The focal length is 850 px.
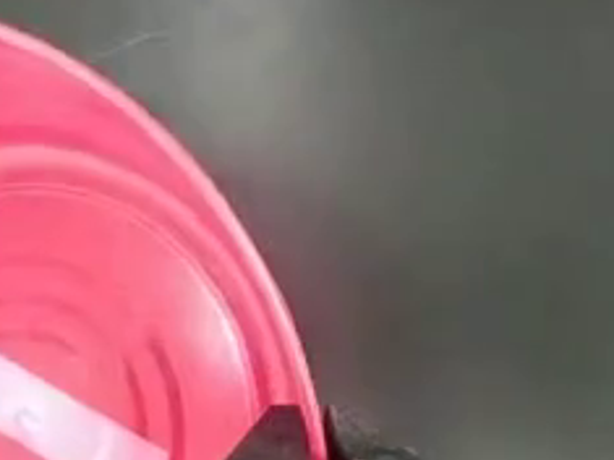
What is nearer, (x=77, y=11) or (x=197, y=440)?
(x=197, y=440)

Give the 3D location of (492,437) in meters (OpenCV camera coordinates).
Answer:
(0.044, 0.050, 0.202)

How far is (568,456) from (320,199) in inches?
3.33

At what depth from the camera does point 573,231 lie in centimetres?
20.7

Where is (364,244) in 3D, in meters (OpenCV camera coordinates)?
(0.014, 0.004, 0.210)

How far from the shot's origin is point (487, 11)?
0.21 metres

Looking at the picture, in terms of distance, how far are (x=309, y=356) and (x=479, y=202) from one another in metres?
0.06

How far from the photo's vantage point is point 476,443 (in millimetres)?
203

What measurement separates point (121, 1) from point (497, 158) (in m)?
0.10

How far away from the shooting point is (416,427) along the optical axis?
20.4 centimetres

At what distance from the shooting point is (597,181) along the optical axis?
8.17 inches

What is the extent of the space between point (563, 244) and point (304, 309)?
0.06 meters

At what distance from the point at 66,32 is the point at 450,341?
0.12 meters

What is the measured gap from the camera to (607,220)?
0.21m

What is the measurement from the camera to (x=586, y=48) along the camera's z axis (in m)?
0.21

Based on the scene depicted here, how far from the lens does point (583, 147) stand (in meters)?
0.21

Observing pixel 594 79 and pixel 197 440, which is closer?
pixel 197 440

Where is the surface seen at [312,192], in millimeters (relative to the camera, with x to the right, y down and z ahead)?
(1, -9, 213)

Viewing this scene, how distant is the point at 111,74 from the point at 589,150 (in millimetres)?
119

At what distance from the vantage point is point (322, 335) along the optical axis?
20.8cm

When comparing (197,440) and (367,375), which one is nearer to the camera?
(197,440)
